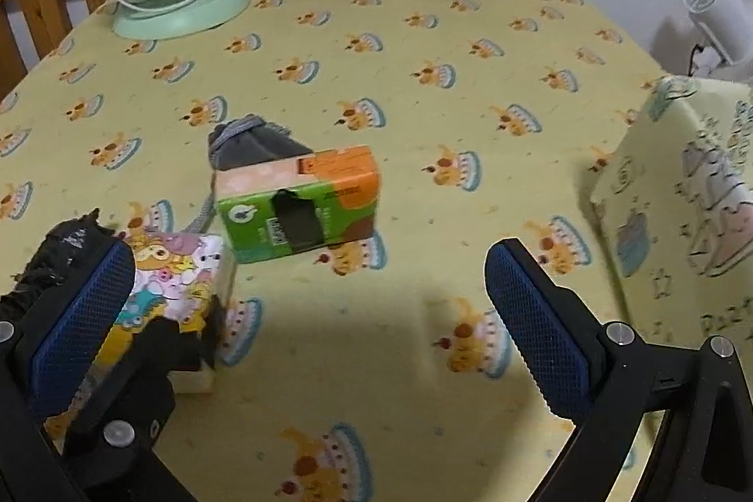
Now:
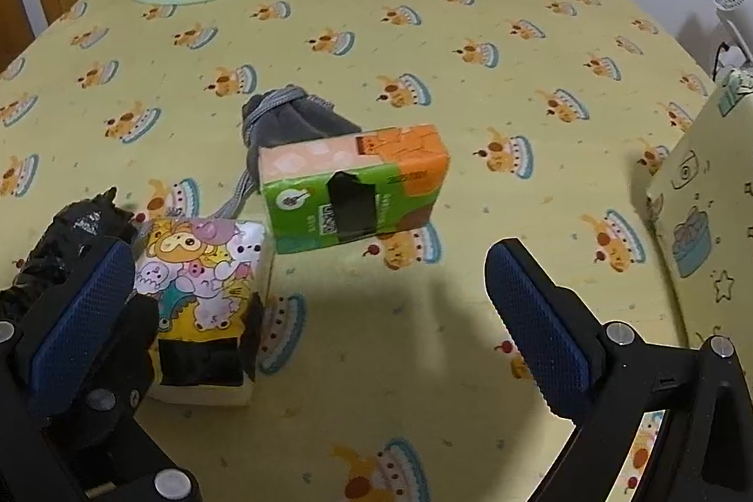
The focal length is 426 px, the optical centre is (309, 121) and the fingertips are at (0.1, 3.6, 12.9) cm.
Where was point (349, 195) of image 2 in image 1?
[292, 210]
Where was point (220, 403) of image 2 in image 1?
[185, 391]
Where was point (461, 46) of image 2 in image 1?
[419, 69]
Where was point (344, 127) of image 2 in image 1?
[297, 150]
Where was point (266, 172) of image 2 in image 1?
[220, 191]
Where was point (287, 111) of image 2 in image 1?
[246, 138]
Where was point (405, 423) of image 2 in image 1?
[348, 410]
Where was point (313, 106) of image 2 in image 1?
[269, 132]
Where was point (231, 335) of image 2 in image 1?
[192, 328]
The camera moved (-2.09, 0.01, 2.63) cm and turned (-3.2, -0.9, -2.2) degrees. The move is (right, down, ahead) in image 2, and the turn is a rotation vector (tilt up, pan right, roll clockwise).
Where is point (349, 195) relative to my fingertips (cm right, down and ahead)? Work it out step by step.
Same point in image 1: (292, 210)
Lens distortion: small
With the camera's turn undone = (292, 210) rotated by (3.2, 0.9, 2.2) degrees = (296, 185)
Shift in x = 296 - 349 = -53 px
Pixels from centre = 296 - 309 = -13 px
Depth = (focal length × move right - pixels from centre × move ahead) / shift = (426 × (-2.09) - (-13) × 2.63) / (-53) = (-890.34 - (-34.19)) / (-53) = -856.15 / (-53) = 16.2 cm
Right of the camera = (x - centre x) × depth / focal length = (349 - 309) × 16.2 / 426 = 1.5 cm
Down from the camera = (y - centre y) × depth / focal length = (195 - 121) × 16.2 / 426 = 2.8 cm
Offset = (right, down, depth) - fingertips = (1.5, 2.8, 16.2) - (0.1, 3.6, 12.9) = (1.4, -0.8, 3.3) cm
Is that point where the fingertips would close? no
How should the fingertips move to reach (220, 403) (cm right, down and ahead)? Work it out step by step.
Same point in image 1: (185, 391)
Lens distortion: large, but it has little effect on this depth
With the camera's turn undone = (185, 391) rotated by (3.2, 0.9, 2.2) degrees = (187, 353)
Shift in y = 353 - 403 = -50 px
Pixels from centre = 353 - 121 = 232 px
Depth = (focal length × move down - pixels from centre × move ahead) / shift = (426 × 0.01 - 232 × 2.63) / (-50) = (4.26 - 610.16) / (-50) = -605.9 / (-50) = 12.1 cm
Right of the camera ≈ -3.1 cm
Down from the camera ≈ 9.8 cm
Offset = (right, down, depth) - fingertips = (-3.1, 9.8, 12.1) - (0.1, 3.6, 12.9) = (-3.2, 6.2, -0.8) cm
Is that point where the fingertips would close? no
